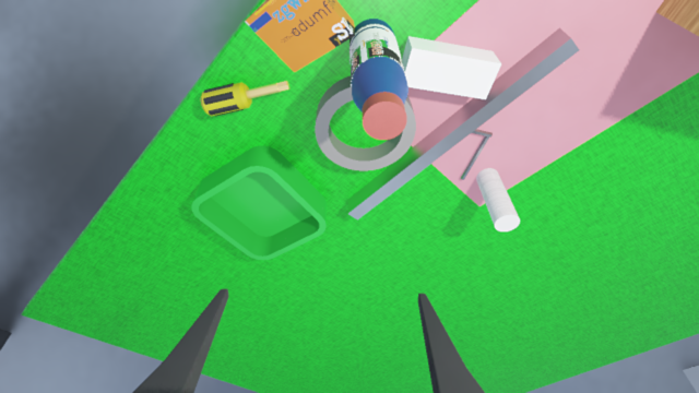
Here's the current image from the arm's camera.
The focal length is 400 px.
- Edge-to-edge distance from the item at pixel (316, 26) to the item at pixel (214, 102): 1.2 cm
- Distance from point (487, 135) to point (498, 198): 6.9 cm
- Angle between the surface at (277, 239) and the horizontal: 89 degrees
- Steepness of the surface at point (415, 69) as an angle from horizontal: 0 degrees
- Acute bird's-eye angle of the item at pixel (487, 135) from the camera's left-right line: 75 degrees
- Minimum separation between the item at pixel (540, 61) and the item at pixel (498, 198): 7.1 cm
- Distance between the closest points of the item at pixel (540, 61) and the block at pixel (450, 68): 0.8 cm
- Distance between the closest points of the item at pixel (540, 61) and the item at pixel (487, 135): 1.0 cm
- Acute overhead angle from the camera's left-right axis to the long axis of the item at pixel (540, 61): 47 degrees
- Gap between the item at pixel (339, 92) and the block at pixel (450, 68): 1.0 cm
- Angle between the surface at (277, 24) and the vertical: 65 degrees
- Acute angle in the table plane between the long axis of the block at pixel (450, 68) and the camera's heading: 79 degrees
